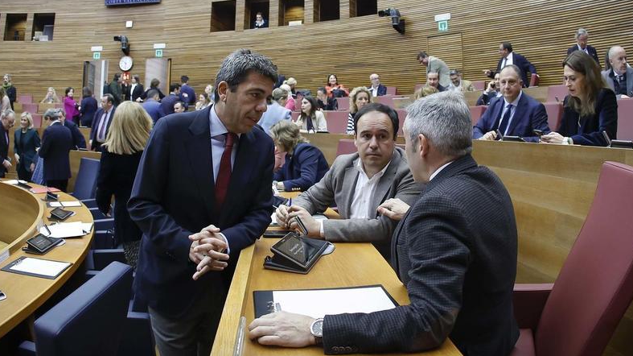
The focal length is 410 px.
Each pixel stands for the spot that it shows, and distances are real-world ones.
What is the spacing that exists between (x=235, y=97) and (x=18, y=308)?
1026mm

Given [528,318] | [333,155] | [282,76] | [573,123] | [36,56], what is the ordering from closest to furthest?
[528,318] < [573,123] < [333,155] < [282,76] < [36,56]

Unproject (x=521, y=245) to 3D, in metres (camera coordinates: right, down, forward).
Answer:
(1.07, 0.35, 2.13)

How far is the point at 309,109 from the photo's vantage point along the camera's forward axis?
5.47 meters

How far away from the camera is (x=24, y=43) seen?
13.5 m

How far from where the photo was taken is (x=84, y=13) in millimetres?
13348

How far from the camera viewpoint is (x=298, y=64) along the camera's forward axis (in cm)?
1083

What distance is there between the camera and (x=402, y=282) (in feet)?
3.77

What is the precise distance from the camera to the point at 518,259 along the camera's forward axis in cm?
214

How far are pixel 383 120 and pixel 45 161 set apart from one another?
502 cm

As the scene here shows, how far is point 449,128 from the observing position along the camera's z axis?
106 cm

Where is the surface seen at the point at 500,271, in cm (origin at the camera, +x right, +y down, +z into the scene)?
(46, 23, 101)

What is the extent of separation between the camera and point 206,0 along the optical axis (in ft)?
39.4

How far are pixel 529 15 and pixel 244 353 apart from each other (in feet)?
28.5

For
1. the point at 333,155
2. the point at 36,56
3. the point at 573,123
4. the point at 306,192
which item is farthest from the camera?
the point at 36,56

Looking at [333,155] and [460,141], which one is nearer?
[460,141]

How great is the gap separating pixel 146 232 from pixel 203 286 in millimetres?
279

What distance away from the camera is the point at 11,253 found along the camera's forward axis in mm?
2004

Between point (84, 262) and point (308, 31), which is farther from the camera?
point (308, 31)

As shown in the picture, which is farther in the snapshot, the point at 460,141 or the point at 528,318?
the point at 528,318

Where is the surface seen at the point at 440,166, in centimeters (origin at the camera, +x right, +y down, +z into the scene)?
(33, -3, 110)

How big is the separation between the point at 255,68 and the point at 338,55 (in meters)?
9.42

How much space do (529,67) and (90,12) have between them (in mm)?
13061
